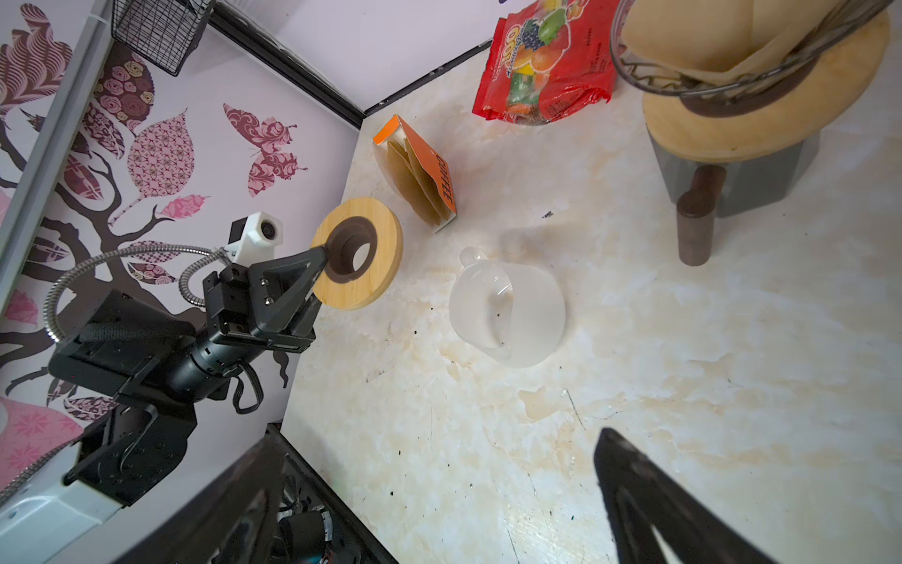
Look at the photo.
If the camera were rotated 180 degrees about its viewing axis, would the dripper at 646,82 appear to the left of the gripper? Yes
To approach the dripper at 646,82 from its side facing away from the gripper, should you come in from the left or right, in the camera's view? Right
